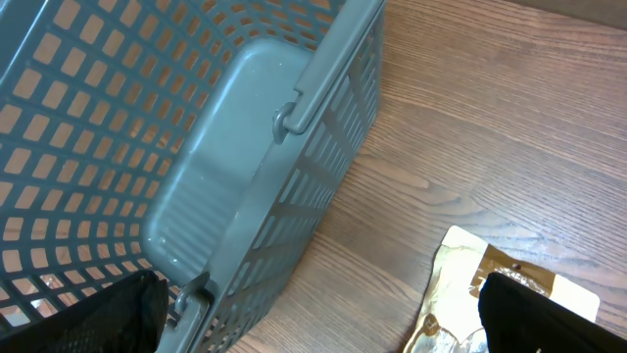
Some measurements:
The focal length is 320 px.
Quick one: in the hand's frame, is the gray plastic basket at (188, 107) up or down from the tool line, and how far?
3.3 centimeters down
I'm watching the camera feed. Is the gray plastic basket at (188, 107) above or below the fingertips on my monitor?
above
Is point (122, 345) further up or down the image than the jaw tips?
down
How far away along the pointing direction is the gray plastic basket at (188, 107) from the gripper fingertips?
36.4 centimeters
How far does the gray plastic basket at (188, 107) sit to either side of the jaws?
17.5 centimeters left
